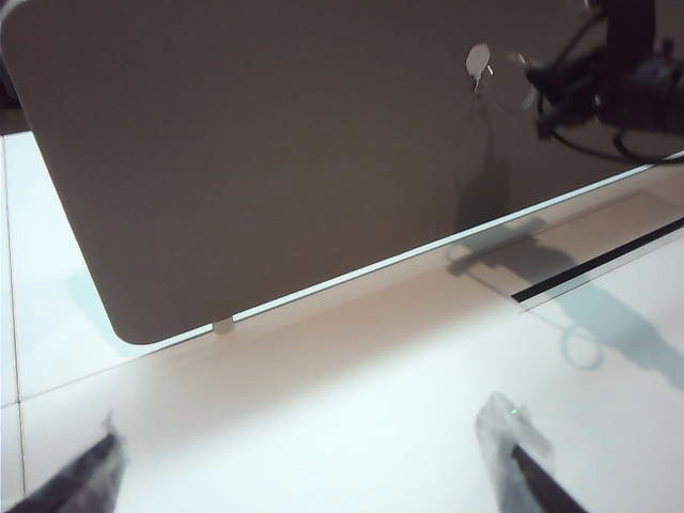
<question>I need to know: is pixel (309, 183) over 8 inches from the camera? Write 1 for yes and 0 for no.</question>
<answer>1</answer>
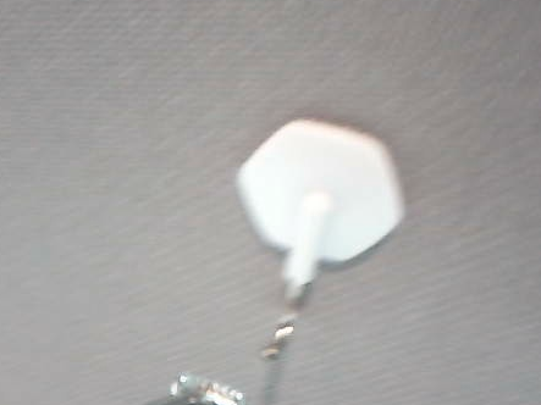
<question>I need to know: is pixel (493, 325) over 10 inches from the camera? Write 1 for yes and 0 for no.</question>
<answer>0</answer>
